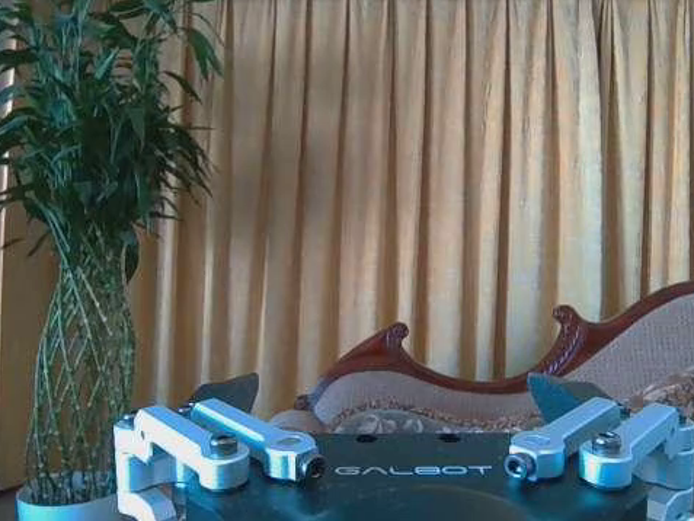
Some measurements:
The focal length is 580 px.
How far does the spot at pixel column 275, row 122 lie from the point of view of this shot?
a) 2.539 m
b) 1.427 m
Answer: a
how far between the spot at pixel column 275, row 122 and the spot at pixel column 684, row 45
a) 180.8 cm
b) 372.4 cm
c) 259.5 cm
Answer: a
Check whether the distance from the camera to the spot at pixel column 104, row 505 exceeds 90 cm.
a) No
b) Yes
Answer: b
